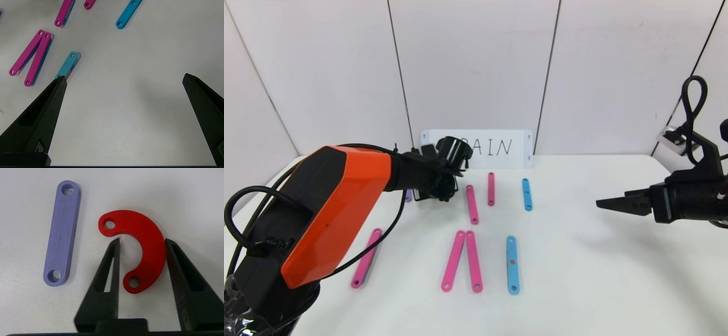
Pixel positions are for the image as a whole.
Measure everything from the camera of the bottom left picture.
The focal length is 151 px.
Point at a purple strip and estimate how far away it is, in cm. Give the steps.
Pixel: (62, 233)
Endpoints: (54, 286), (70, 180)
Size in pixels = sqrt((70 - 54)**2 + (286 - 180)**2) = 107 px
True size ~ 8.8 cm
Distance from the camera = focal length * true size / size in pixels = 151 * 8.8 / 107 = 12.4 cm
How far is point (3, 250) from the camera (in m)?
0.128
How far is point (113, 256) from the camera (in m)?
0.106
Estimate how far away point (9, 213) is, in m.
0.132
